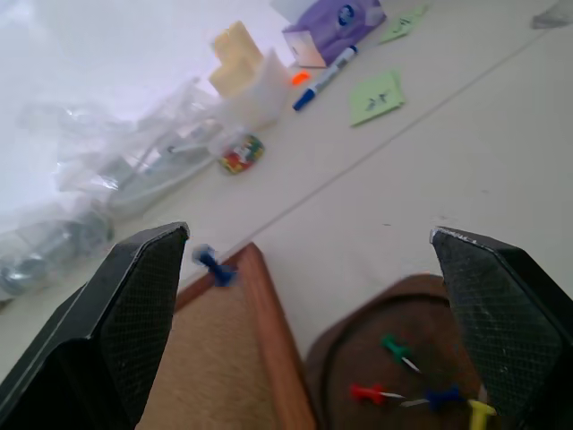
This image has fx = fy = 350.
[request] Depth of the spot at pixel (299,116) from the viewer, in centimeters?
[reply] approx. 44.4 cm
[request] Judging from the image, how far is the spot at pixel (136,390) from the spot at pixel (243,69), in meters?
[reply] approx. 0.464 m
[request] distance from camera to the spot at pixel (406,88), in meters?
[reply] approx. 0.338 m
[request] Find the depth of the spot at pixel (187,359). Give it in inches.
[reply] approx. 9.5 in
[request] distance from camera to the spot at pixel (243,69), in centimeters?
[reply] approx. 47.0 cm
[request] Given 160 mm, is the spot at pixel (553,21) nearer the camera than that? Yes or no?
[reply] no
